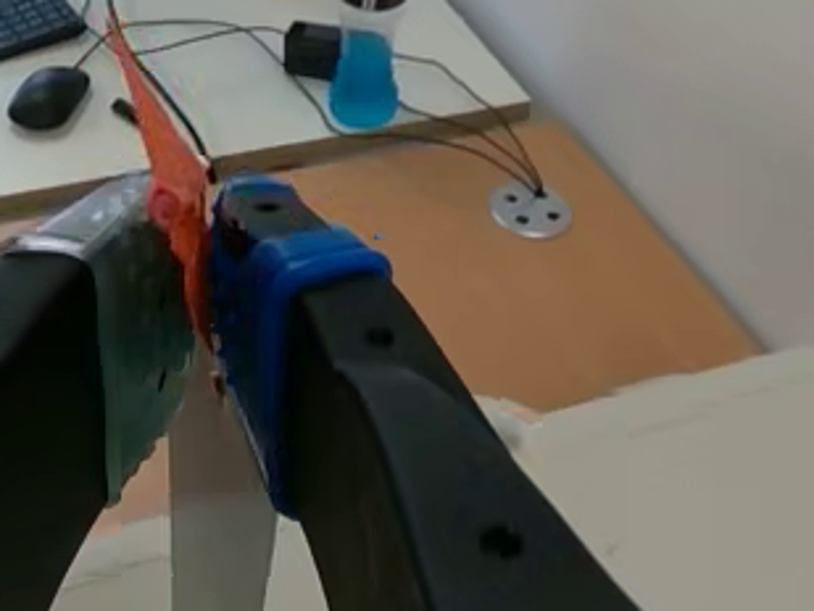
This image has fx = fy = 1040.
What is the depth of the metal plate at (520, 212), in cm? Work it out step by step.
Physical size ≈ 7.2 cm
Opposite edges: (491, 212), (570, 212)
Apparent size = 570 - 491 = 79 px
Distance from the camera = focal length * physical size / apparent size = 1040 * 7.2 / 79 = 94.8 cm
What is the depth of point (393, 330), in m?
0.092
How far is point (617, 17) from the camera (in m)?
0.923
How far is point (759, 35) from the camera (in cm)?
76.5
